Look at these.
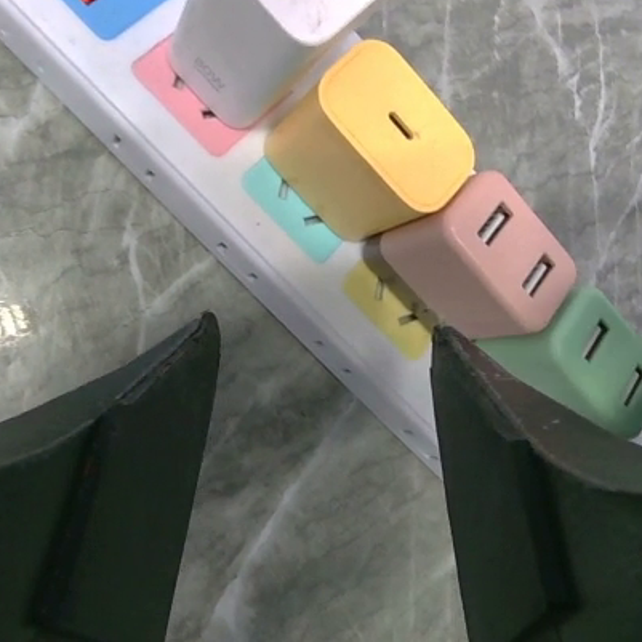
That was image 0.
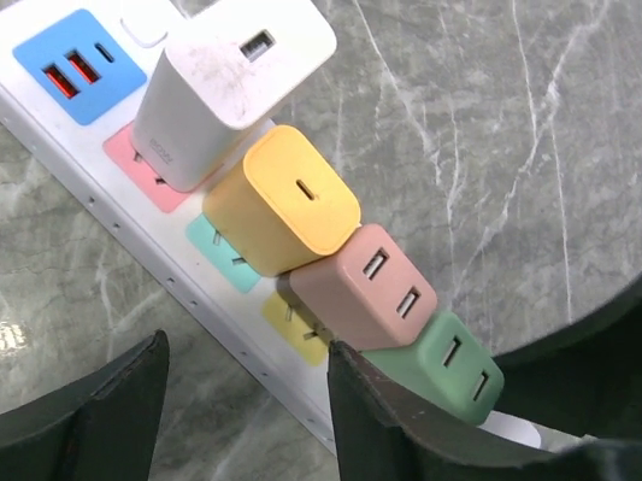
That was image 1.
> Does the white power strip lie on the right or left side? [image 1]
Left.
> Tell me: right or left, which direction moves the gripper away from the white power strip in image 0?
Right.
